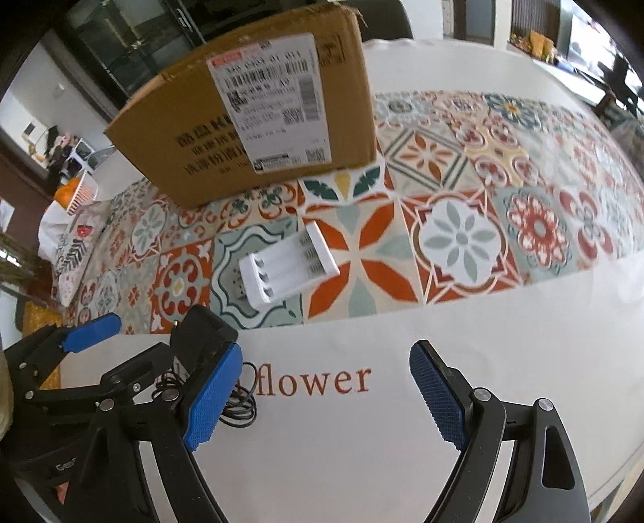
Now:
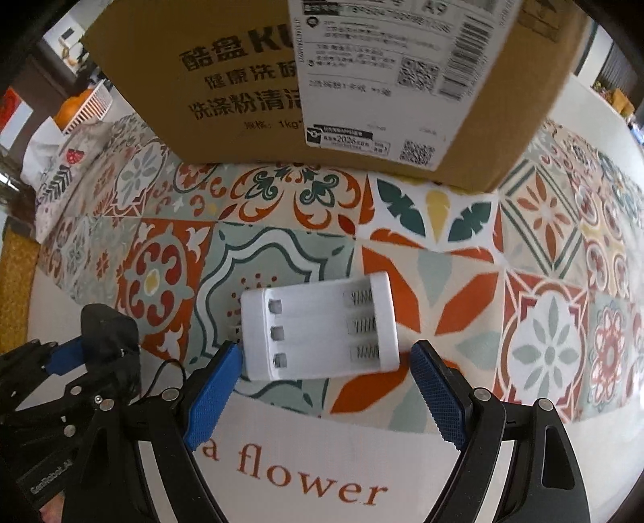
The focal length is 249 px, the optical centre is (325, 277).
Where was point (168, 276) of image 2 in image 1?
[189, 278]
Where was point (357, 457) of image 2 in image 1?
[336, 346]
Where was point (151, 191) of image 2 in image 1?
[163, 235]
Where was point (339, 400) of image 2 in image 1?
[311, 307]
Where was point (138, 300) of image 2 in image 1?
[170, 302]
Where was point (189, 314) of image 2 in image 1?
[208, 294]
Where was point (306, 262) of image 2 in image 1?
[272, 236]
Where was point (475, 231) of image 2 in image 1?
[371, 185]
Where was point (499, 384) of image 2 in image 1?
[421, 266]
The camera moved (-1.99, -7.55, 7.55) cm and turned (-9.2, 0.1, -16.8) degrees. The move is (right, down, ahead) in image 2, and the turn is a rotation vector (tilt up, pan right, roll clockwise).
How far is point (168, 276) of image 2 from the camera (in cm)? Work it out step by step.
In image 1: (189, 278)
Lens distortion: too large to triangulate
Estimated depth ≈ 14.9 cm
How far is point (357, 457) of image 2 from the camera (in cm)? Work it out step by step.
In image 1: (336, 346)
Lens distortion: too large to triangulate
Estimated depth ≈ 10.8 cm
